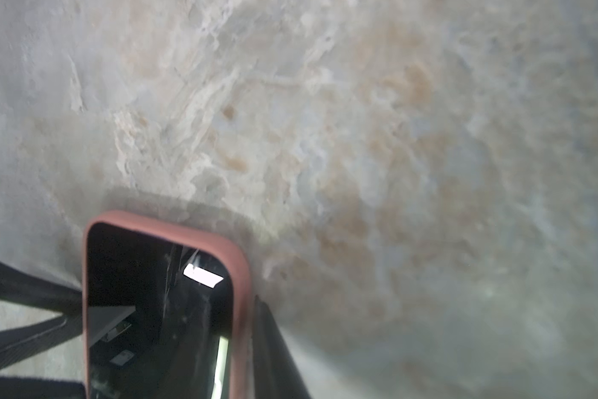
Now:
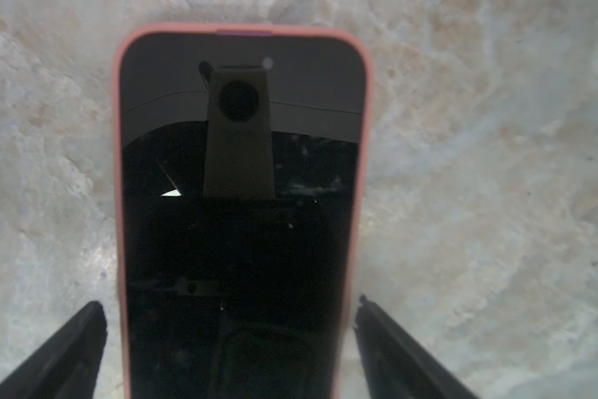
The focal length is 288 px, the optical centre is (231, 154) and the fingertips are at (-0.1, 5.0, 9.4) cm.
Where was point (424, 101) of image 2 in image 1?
[316, 310]
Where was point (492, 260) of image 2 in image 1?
out of view
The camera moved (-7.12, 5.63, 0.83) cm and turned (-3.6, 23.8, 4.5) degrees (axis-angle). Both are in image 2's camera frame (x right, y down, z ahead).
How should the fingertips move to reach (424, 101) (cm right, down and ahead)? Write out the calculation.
Same point in image 1: (316, 310)
Lens distortion: small
Corrected for the turn = (316, 310) rotated by (3.6, -23.8, -4.5) degrees = (204, 280)
Disparity in x = 204 - 424 = -220 px
Pixels from centre = 204 - 231 = -27 px
Depth = (focal length * move right - pixels from centre * move ahead) / disparity = (288 * (-7.12) - (-27) * 0.83) / (-220) = (-2050.56 - (-22.41)) / (-220) = -2028.15 / (-220) = 9.2 cm
Right of the camera = (x - centre x) * depth / focal length = (424 - 231) * 9.2 / 288 = 6.2 cm
Down from the camera = (y - centre y) * depth / focal length = (101 - 154) * 9.2 / 288 = -1.7 cm
Offset = (right, down, depth) - fingertips = (6.2, -1.7, 9.2) - (-0.1, 5.0, 9.4) = (6.3, -6.7, -0.2) cm
Between the fingers? no
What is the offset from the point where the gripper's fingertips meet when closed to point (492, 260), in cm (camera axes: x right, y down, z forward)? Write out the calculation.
Same point in image 1: out of view, so can't triangulate
Depth by eye: about 10.0 cm
Right of the camera: about 9.1 cm
Down from the camera: about 3.4 cm
Offset = (right, down, depth) - fingertips = (9.1, 3.4, 10.0) - (-0.1, 5.0, 9.4) = (9.2, -1.6, 0.6) cm
Between the fingers? no
